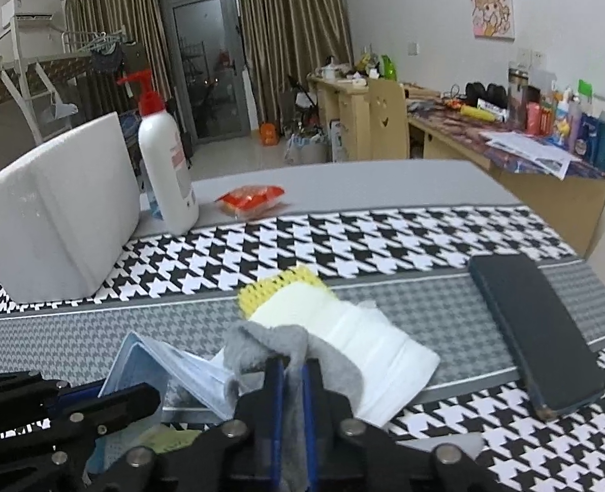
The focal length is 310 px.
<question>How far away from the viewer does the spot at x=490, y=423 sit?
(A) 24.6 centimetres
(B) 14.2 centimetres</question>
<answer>(B)</answer>
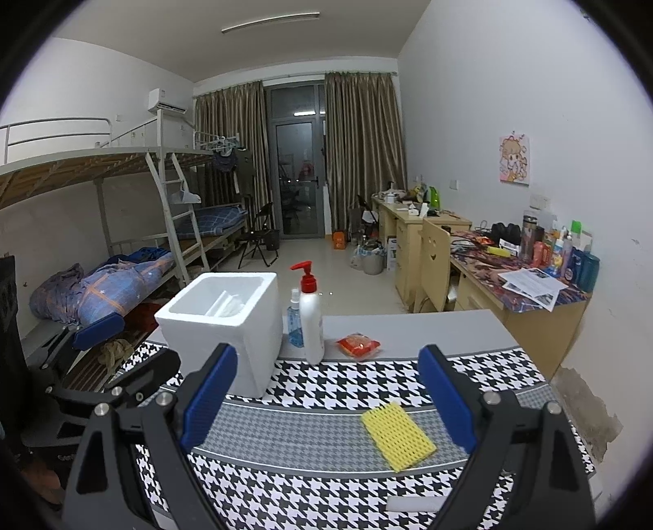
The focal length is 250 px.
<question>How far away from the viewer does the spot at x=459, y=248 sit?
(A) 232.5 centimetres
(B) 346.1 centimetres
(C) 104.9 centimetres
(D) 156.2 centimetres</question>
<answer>(C)</answer>
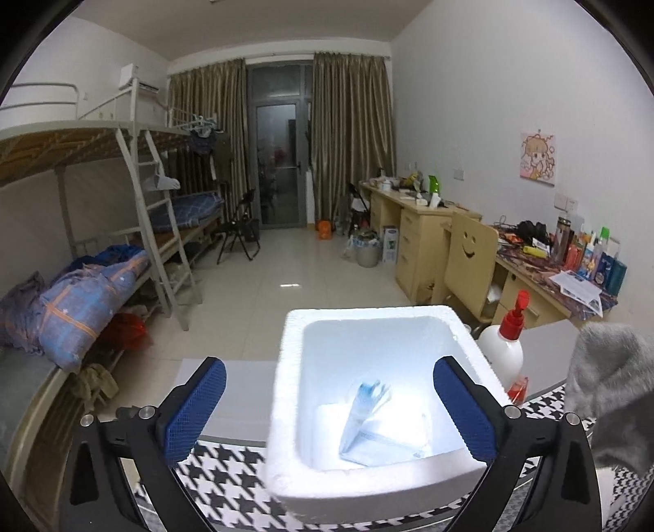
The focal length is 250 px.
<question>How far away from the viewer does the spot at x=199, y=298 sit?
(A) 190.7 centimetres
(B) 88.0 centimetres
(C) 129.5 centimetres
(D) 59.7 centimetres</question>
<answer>(A)</answer>
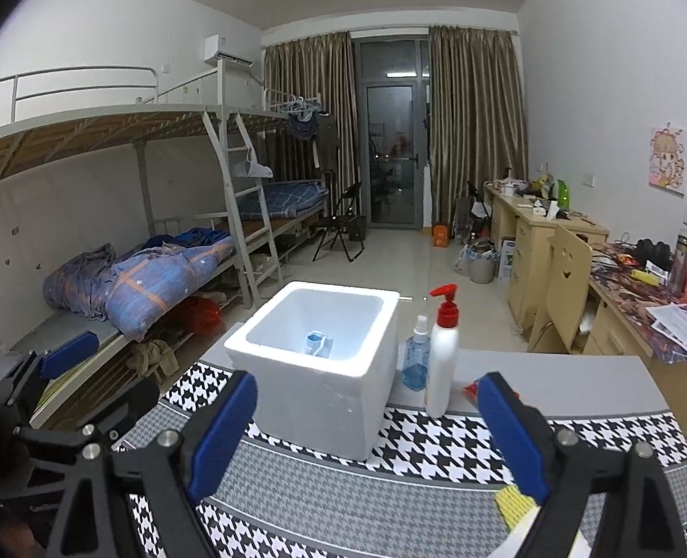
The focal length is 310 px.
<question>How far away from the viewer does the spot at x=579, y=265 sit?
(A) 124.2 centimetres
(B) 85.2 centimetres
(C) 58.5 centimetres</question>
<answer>(B)</answer>
